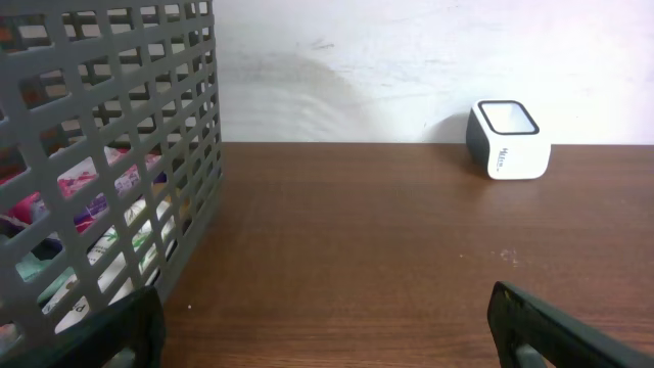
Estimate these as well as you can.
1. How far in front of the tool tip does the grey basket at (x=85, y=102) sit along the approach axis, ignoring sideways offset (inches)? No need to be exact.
4 in.
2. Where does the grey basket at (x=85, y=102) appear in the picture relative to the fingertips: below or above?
Above.
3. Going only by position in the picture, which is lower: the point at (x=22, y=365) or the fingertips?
The point at (x=22, y=365).
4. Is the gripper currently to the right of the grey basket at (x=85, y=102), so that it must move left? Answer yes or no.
Yes.
